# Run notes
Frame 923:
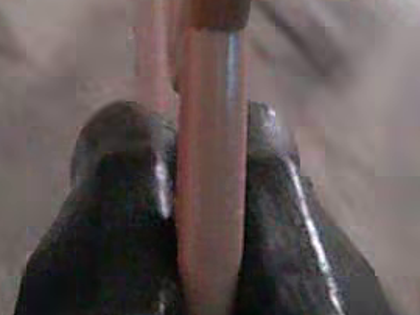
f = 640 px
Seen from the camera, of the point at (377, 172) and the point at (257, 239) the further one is the point at (377, 172).
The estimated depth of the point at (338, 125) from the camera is 0.883 m.
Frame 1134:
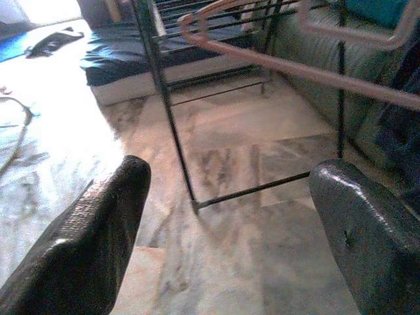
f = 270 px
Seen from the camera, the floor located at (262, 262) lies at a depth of 0.788 m.
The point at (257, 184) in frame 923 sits 0.070 m from the camera.
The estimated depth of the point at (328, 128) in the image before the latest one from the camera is 0.879 m.
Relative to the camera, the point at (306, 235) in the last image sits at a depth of 0.832 m.
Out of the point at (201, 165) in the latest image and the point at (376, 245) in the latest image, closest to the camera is the point at (376, 245) in the latest image.
